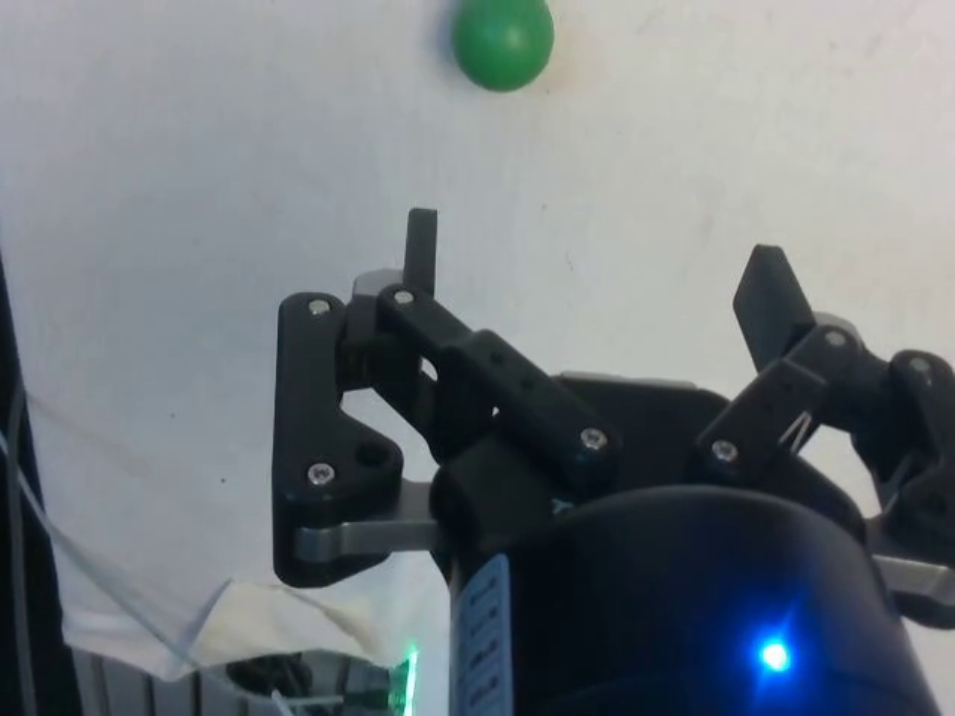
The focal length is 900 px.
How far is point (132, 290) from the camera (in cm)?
50.0
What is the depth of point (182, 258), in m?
0.485
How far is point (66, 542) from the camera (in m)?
0.645
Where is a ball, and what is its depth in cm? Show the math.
Pixel: (505, 41)
Endpoints: (452, 46), (552, 46)
Apparent size = 552 − 452 = 100 px
Physical size ≈ 4.1 cm
Distance = focal length × physical size ÷ apparent size = 900 × 4.1 ÷ 100 = 36.9 cm
